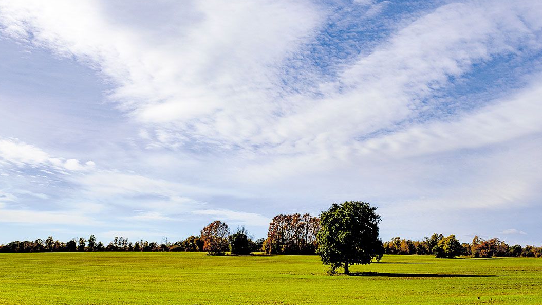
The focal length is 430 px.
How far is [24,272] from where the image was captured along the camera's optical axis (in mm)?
67087

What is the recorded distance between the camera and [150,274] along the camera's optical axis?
67.2 metres

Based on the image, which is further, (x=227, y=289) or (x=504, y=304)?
(x=227, y=289)

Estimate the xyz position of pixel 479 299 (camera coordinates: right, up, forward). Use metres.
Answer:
(18.46, -13.04, 38.70)

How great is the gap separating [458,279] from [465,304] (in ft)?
100

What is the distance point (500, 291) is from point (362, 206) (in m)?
30.0

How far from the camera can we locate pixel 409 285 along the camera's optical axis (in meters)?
52.3

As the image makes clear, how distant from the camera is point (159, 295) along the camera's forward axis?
39.3 meters

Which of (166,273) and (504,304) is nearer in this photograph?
(504,304)

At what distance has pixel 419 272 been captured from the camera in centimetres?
7739

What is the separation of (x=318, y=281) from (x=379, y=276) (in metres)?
13.2

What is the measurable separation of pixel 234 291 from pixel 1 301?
20745 mm

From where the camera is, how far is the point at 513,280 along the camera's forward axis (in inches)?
2430

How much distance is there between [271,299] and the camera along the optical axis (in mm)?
38030

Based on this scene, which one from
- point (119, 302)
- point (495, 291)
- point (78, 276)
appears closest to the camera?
point (119, 302)

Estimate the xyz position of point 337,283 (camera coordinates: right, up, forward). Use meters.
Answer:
(8.41, -16.65, 54.97)

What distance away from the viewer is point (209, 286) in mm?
50078

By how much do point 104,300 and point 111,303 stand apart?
1.70 m

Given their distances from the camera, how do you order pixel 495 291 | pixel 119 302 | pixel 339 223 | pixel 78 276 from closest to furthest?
pixel 119 302 → pixel 495 291 → pixel 78 276 → pixel 339 223

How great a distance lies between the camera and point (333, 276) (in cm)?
6685

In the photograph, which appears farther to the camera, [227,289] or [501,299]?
[227,289]

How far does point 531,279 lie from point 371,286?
97.9 feet

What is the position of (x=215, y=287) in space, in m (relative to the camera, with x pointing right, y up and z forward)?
(-6.33, -15.39, 48.94)
